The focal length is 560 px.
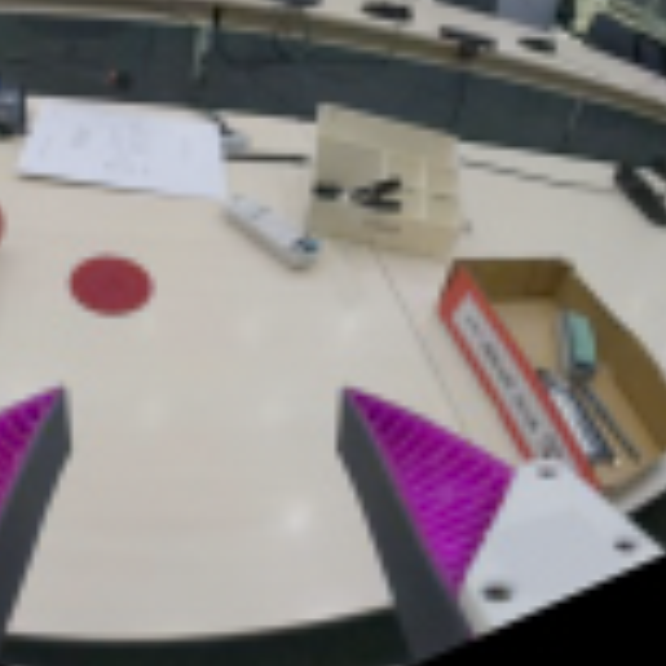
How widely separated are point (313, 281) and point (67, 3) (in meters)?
1.52

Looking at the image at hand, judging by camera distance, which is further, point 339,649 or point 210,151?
point 339,649

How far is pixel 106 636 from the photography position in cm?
33.1

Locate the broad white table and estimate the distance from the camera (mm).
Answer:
(197, 371), 531 mm

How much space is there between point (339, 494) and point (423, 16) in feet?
7.85

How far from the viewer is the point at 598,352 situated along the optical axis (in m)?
0.73

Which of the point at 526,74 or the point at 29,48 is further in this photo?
the point at 526,74

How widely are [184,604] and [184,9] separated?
5.997ft

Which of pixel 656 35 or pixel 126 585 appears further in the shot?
pixel 656 35

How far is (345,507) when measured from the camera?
47.5 centimetres

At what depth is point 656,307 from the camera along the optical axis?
88.6 cm

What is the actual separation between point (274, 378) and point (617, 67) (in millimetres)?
3448

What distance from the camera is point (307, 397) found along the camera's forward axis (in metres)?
0.55

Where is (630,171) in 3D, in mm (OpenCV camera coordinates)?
(765, -338, 1232)

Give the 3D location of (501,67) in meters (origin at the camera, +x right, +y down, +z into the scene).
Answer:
(0.758, -1.051, 2.129)

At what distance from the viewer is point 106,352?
509 millimetres

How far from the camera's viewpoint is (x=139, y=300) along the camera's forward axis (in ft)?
1.86

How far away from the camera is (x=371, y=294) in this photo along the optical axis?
0.69 m

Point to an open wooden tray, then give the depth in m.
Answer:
(559,365), 0.692 m

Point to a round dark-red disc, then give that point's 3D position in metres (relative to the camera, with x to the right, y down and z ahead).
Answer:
(113, 287), at (-0.232, -0.043, 0.569)
